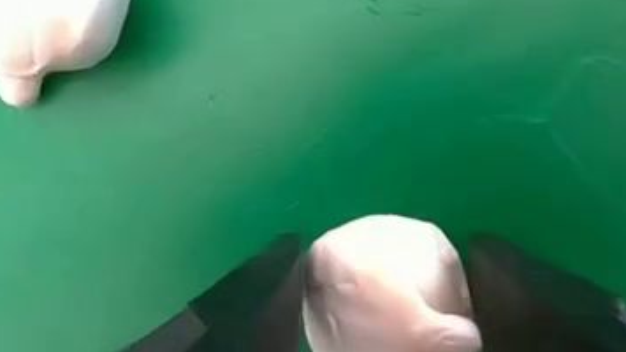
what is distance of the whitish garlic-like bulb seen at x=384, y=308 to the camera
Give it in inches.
3.9 in.
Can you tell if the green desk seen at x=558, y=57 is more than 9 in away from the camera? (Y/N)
N.
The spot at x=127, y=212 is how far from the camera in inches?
4.8 in.
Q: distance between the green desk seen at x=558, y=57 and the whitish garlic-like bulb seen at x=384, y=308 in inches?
2.3 in.
